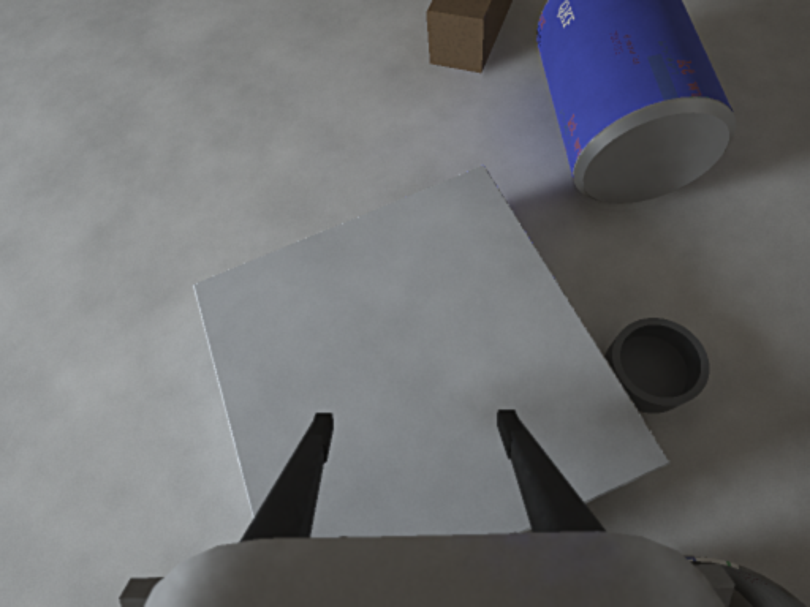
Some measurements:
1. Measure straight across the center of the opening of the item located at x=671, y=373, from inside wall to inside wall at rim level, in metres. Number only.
0.034
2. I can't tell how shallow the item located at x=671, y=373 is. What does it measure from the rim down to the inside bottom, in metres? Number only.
0.014
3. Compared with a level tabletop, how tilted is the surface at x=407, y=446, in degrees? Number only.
0
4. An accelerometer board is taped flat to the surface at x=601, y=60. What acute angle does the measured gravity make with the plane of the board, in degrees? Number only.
53
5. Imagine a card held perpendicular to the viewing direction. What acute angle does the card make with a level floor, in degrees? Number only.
25
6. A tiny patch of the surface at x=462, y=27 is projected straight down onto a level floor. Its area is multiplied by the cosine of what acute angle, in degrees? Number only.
90
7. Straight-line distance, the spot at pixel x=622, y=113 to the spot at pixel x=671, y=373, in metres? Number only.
0.122
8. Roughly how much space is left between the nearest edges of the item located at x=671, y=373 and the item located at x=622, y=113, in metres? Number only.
0.073
